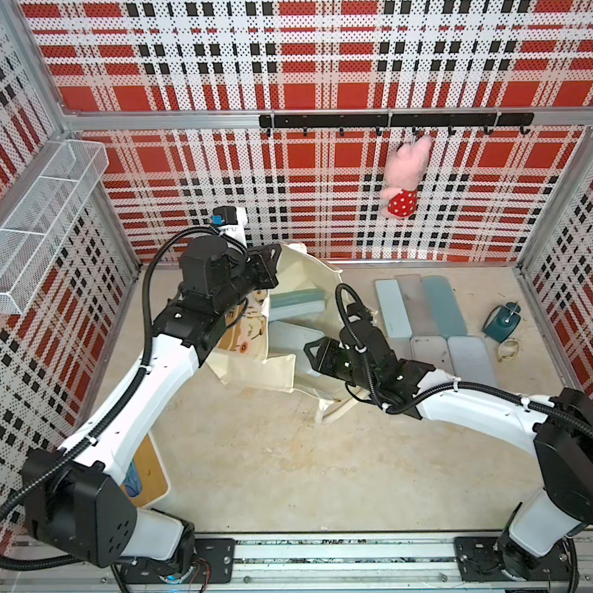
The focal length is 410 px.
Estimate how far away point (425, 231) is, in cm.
122.4
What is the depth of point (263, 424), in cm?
92.1
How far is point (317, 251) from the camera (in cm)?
128.8
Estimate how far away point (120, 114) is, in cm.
91.2
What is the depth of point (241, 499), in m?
0.820
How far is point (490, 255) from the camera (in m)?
1.263
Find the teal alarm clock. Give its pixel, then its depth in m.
(501, 322), 1.000 m
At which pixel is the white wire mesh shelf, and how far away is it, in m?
(5, 279), 0.694 m
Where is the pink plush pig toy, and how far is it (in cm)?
(404, 167), 93.3 cm
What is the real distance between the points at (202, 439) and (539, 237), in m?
1.044
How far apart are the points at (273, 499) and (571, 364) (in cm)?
81.9
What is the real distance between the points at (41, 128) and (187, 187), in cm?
32.8
